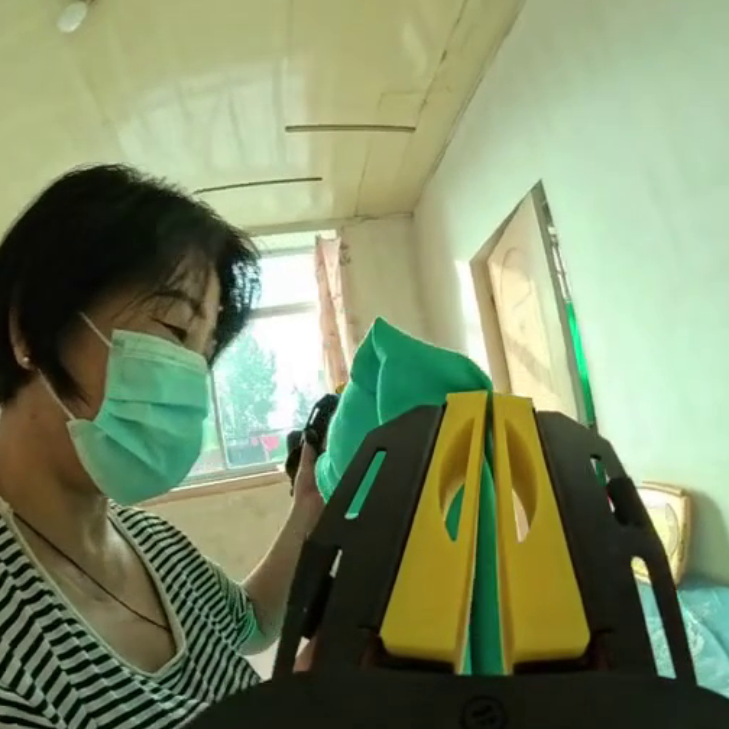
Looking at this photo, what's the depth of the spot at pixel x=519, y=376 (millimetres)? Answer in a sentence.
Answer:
The z-distance from the camera to the spot at pixel x=519, y=376 is 2297 millimetres.
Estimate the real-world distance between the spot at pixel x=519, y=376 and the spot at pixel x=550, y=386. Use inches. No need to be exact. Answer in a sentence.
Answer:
The distance of the spot at pixel x=519, y=376 from the spot at pixel x=550, y=386 is about 17 inches.
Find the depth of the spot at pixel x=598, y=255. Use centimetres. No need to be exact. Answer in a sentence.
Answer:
Relative to the camera, the spot at pixel x=598, y=255 sits at a depth of 139 centimetres.
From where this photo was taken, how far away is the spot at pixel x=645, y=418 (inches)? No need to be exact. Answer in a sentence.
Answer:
Measured from the camera, the spot at pixel x=645, y=418 is 48 inches away.
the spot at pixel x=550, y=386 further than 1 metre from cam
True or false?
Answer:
true
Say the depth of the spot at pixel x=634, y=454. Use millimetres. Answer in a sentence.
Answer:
From the viewpoint of this photo, the spot at pixel x=634, y=454 is 1287 millimetres away.
